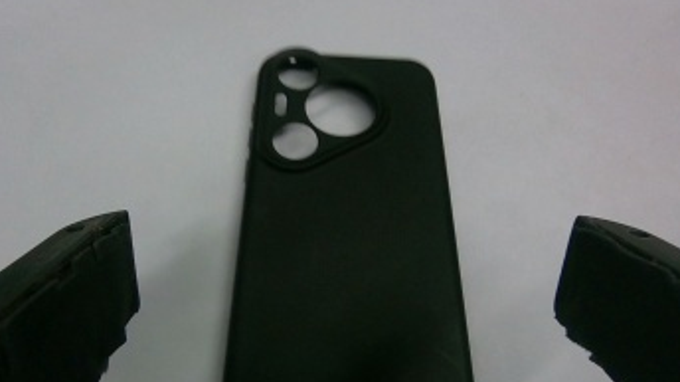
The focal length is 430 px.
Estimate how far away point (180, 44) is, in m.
0.203
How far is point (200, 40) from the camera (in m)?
0.204
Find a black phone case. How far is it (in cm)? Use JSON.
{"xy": [348, 369], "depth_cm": 13.1}
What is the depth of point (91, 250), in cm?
7.4
